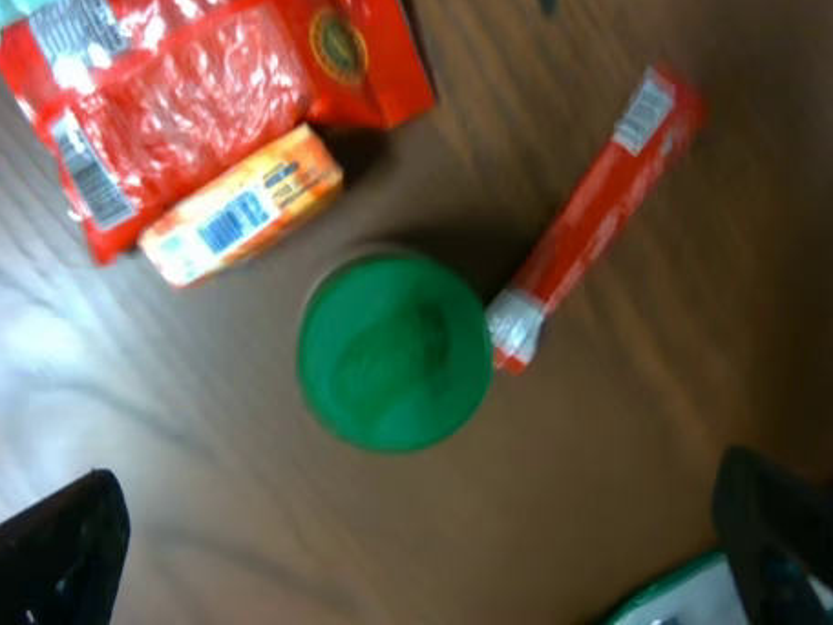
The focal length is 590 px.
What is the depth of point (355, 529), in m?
0.29
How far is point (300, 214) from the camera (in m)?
0.22
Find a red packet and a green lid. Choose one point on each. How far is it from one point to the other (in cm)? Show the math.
Red packet: at (658, 125), depth ≈ 27.0 cm
Green lid: at (395, 338), depth ≈ 18.3 cm
Difference across the image ≈ 15.0 cm
Depth difference = 27.0 − 18.3 = 8.7 cm
Distance = √(difference across the image² + depth difference²) = √(15.0² + 8.7²) = 17.3 cm
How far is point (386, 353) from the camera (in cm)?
18.4
